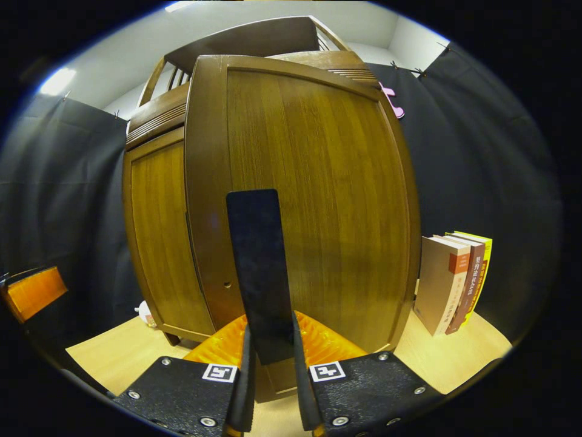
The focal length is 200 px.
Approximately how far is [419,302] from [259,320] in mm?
550

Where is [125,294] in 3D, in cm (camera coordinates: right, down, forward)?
(-78.0, 41.3, 60.9)

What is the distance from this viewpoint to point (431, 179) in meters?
0.791

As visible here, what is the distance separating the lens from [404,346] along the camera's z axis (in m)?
0.333

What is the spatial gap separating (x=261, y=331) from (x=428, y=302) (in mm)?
496

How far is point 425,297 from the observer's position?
1.308 ft

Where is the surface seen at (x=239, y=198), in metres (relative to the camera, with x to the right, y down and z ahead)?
(-0.029, -0.013, 0.108)

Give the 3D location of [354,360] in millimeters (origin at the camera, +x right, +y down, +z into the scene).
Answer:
(31, 72, 63)

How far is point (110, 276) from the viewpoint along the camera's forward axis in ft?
1.880

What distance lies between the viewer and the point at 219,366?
6.1 cm

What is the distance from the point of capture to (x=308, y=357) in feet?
0.245

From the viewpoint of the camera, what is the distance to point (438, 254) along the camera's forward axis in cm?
36.2

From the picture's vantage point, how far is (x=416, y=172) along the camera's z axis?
2.673 feet

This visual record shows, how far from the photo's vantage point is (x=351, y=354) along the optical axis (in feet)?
0.246
